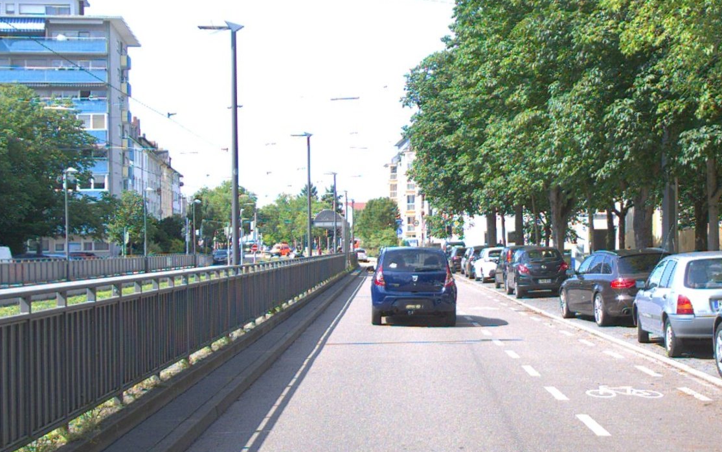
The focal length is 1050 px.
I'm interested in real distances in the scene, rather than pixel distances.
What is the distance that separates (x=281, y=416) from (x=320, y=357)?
476 cm

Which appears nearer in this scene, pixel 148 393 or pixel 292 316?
pixel 148 393

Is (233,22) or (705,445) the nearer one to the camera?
(705,445)

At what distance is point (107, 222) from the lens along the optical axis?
8064 cm

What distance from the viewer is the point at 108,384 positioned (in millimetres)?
7961

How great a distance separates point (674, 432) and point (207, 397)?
13.9ft

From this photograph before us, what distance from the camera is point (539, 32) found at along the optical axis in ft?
83.6

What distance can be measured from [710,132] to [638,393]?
1463 cm

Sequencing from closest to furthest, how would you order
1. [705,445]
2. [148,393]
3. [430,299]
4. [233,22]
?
[705,445] → [148,393] → [233,22] → [430,299]

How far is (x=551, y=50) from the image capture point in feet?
88.7

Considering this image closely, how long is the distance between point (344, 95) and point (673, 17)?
2725cm

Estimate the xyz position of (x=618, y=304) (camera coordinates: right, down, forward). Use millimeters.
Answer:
(4834, 1402, 19401)

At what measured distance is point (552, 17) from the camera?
25.3 m

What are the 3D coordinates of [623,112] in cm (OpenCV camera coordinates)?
(611, -253, 2418)

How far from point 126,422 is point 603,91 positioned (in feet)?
63.6

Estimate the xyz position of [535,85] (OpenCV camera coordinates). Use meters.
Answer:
(5.48, -4.19, 32.66)

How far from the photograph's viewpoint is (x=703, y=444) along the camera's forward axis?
26.7ft

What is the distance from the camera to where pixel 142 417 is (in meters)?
8.29

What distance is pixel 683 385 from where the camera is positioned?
1157 centimetres

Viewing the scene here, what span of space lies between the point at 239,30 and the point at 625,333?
8227 mm

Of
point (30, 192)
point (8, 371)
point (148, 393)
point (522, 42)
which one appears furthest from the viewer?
point (30, 192)

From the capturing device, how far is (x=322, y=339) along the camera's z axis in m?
17.4

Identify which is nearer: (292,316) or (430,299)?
(430,299)
